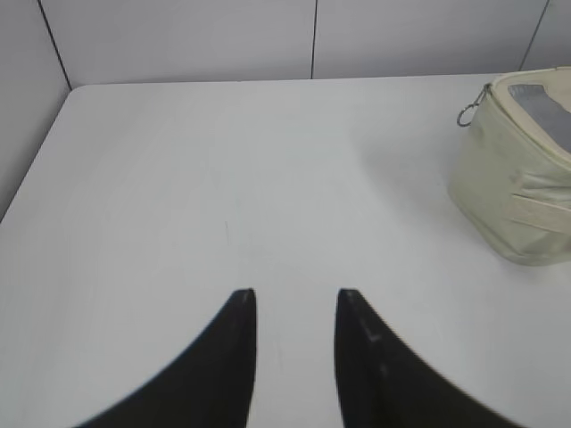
(1) For reaching the bag at (510, 182), does the lid go up or down in the picture? Format: JSON
Solution: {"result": "down"}
(2) Which way should the gripper move sideways to get away from the bag at (510, 182), left or right? Format: JSON
Solution: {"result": "left"}
(3) Would advancing the gripper 20 centimeters along its pointing direction leave the fingertips short of the point level with the bag at (510, 182)? Format: JSON
Solution: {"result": true}
